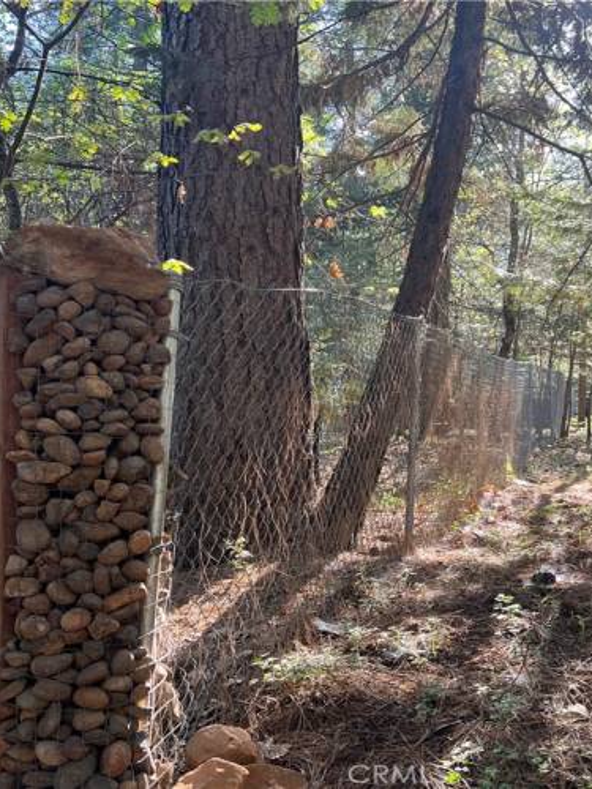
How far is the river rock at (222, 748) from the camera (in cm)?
235.5
